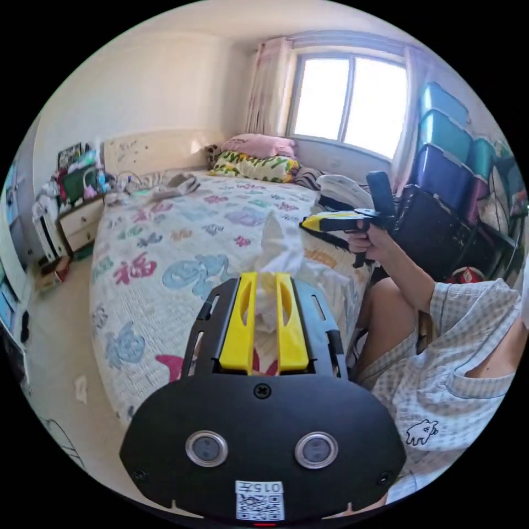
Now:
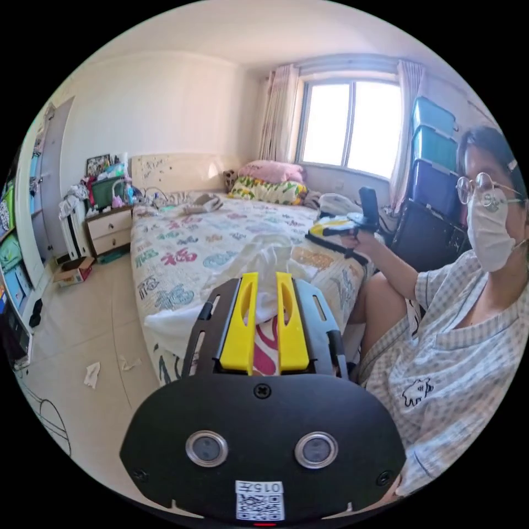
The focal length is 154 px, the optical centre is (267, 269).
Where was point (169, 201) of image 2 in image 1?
[143, 185]
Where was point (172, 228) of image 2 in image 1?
[137, 221]
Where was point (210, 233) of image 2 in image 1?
[178, 227]
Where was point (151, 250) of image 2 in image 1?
[107, 258]
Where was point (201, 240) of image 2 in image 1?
[166, 238]
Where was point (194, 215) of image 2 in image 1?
[165, 200]
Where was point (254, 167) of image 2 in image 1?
[240, 141]
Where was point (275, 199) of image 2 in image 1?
[263, 176]
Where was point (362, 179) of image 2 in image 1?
[360, 157]
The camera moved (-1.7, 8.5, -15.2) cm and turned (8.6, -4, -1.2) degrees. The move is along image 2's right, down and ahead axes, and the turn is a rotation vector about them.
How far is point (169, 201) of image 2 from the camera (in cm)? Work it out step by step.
Match in image 1: (143, 185)
Lens distortion: too large to triangulate
Depth ≈ 140.9 cm
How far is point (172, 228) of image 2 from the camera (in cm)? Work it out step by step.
Match in image 1: (137, 221)
Lens distortion: too large to triangulate
Depth ≈ 78.0 cm
